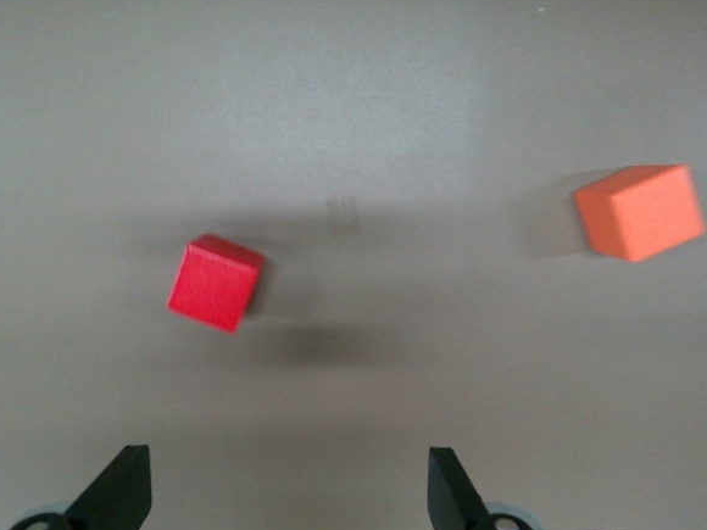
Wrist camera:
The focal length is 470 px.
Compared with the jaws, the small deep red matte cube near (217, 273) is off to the left.
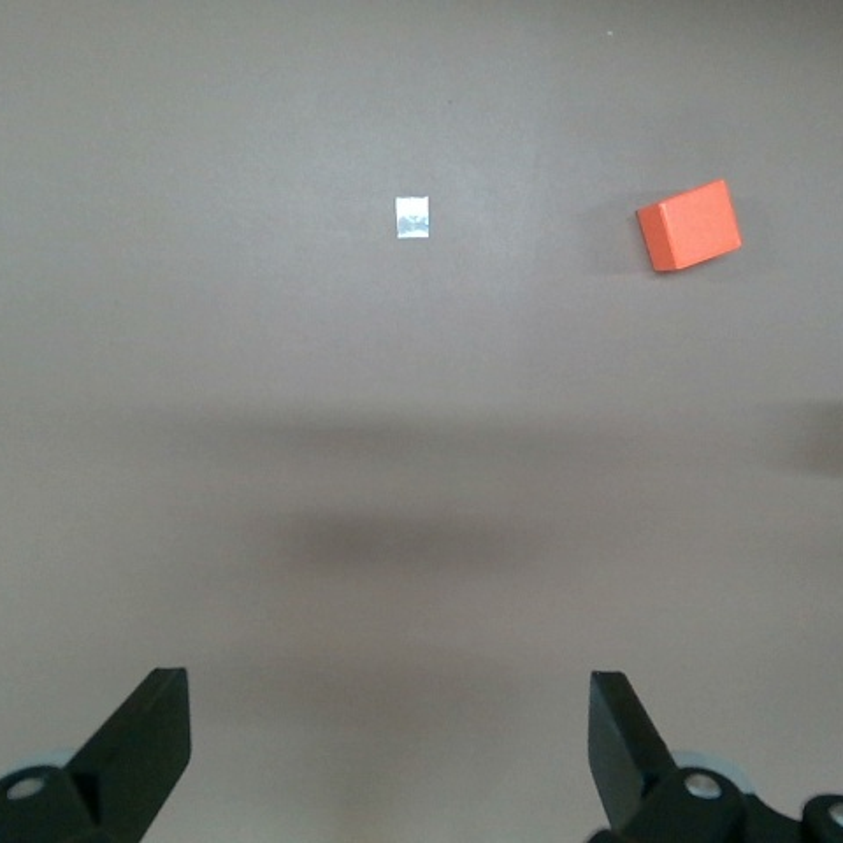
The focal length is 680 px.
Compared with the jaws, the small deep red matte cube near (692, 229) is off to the right.
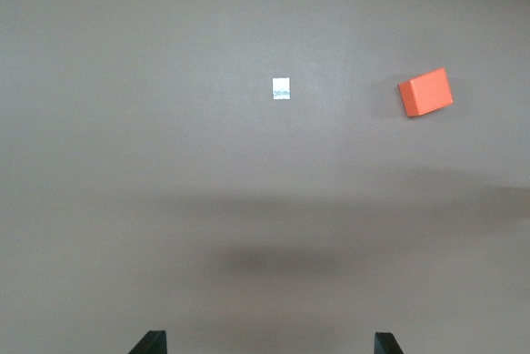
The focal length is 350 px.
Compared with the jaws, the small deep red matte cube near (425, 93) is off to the right.
